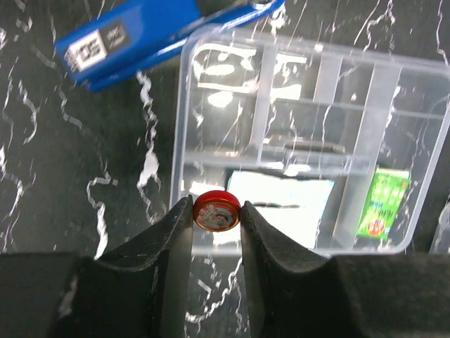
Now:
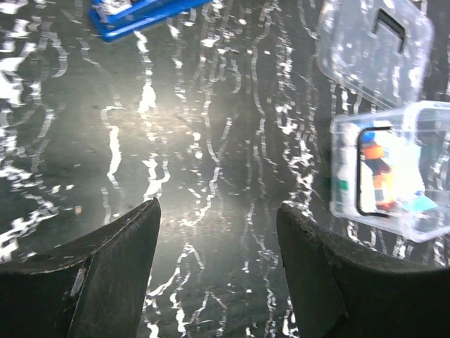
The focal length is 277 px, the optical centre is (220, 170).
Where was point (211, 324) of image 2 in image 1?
out of view
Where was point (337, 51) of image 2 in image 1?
out of view
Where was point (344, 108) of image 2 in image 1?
out of view
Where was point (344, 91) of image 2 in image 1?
out of view
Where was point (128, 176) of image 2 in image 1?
hidden
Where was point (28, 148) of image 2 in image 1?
out of view
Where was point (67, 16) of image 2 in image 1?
[37, 57]
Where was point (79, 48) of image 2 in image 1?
[54, 102]
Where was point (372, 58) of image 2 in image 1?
out of view
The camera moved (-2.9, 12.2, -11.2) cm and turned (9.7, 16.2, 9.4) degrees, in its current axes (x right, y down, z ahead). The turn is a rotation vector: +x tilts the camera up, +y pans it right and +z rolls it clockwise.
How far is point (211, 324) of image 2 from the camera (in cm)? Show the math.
Match in image 1: out of view, so can't triangulate
Estimated depth ≈ 34.9 cm
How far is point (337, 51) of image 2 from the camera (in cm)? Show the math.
Match in image 1: out of view, so can't triangulate
Estimated depth ≈ 40.7 cm
